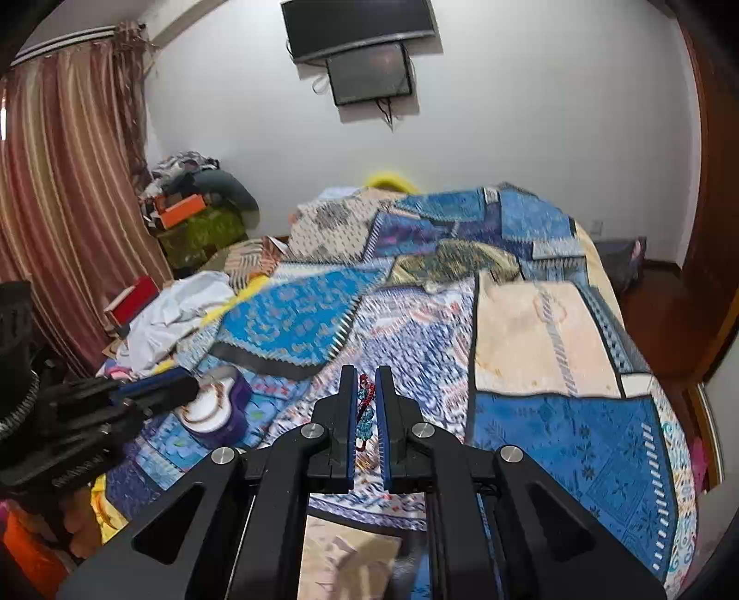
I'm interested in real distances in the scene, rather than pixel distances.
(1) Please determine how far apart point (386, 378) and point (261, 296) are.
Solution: 39.9 cm
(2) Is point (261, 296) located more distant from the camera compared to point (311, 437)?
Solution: yep
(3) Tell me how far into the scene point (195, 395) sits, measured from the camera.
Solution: 14.5 cm
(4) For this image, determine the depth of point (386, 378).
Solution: 11.0 cm
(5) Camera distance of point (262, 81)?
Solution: 120.4 cm
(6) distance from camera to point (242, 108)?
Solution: 133.2 cm
